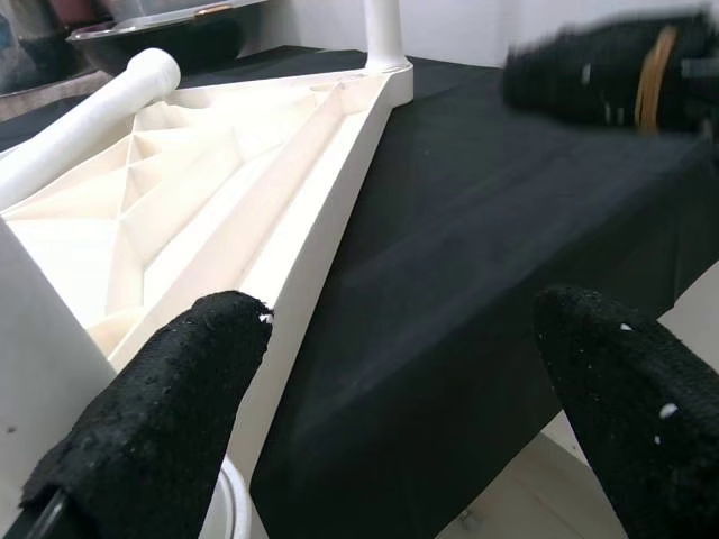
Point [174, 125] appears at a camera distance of 42.6 cm.
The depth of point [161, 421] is 6.0 cm.
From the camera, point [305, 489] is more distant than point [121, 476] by 11.0 cm.
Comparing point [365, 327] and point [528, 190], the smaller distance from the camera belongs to point [365, 327].
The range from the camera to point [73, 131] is 36.5 cm.
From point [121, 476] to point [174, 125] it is 42.9 cm.
